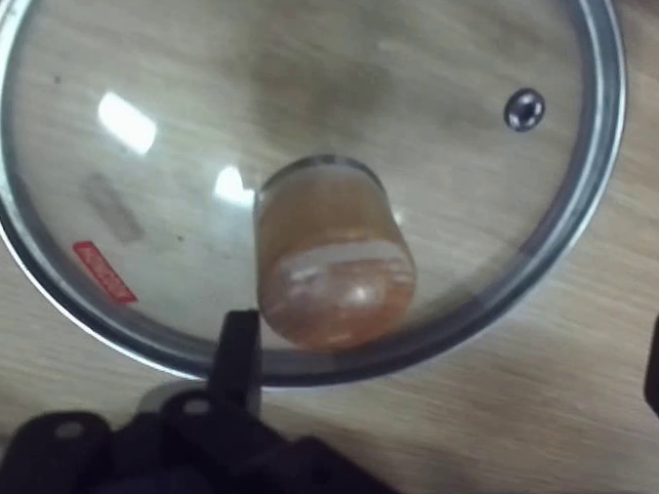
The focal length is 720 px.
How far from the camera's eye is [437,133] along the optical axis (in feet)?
0.704

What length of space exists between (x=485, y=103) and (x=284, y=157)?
2.41 inches

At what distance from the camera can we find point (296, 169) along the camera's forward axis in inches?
8.32

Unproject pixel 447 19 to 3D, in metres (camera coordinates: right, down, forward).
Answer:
(0.032, -0.061, 0.193)

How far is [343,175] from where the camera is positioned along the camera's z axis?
203mm

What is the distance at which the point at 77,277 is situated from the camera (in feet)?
0.749

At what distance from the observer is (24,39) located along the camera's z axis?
0.181 m

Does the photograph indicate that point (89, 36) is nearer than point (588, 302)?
Yes

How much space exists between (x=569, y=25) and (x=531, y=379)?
149 mm

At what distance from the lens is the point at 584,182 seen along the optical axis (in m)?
0.227

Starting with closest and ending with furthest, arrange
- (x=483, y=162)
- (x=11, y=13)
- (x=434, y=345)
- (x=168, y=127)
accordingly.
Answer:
(x=11, y=13) → (x=168, y=127) → (x=483, y=162) → (x=434, y=345)

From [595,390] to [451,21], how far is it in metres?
0.180

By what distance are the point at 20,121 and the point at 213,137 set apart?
2.03 inches

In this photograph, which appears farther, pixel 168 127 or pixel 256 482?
pixel 168 127

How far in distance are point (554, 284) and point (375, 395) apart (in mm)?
82

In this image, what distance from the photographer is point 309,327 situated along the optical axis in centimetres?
18.1

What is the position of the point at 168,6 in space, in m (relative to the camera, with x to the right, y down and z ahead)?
(-0.041, -0.061, 0.181)

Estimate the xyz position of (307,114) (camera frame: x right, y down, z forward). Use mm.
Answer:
(-6, -38, 205)

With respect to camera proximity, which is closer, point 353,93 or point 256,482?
point 256,482

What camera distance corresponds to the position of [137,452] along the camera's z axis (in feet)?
0.368

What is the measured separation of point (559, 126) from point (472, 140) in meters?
0.027

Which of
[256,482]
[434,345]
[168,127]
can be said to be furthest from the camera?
[434,345]

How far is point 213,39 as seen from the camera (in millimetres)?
188
